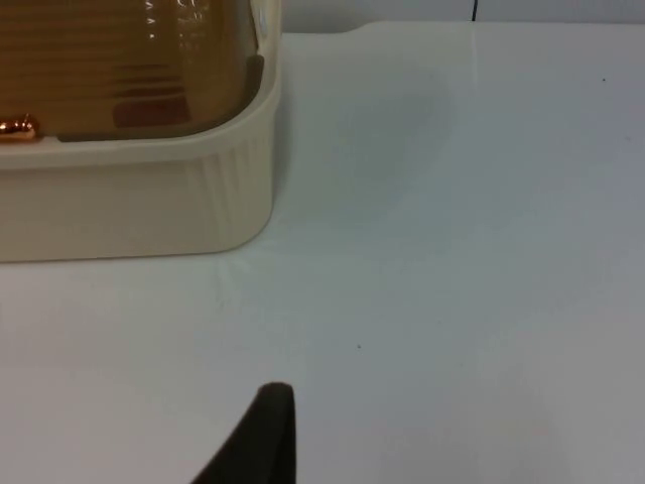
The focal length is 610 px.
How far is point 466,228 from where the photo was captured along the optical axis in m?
0.52

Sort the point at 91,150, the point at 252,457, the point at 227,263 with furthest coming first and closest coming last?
1. the point at 227,263
2. the point at 91,150
3. the point at 252,457

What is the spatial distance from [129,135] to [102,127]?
0.02m

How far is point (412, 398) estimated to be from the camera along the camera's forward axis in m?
0.42

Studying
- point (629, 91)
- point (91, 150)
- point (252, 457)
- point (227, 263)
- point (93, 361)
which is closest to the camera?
point (252, 457)

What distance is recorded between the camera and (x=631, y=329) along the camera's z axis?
1.473ft

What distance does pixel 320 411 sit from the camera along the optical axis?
1.359 feet

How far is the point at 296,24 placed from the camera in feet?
2.49

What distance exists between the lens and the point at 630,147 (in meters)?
0.58

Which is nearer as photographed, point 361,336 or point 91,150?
point 91,150

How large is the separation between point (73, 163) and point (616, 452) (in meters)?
0.39

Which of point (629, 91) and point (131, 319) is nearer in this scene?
point (131, 319)

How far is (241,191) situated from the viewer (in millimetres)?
461

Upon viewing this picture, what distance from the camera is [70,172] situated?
41.1cm

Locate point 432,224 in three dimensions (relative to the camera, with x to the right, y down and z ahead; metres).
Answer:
(0.095, -0.030, 0.523)

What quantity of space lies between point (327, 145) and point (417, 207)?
0.12 meters

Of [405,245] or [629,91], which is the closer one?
[405,245]

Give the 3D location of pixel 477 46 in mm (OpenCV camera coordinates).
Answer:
(176, -241, 700)

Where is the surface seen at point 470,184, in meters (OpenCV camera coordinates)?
(0.134, -0.068, 0.555)

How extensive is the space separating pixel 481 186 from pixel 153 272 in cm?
29.4

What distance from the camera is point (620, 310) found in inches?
18.13

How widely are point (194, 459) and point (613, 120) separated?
498mm

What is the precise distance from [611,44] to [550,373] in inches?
17.61
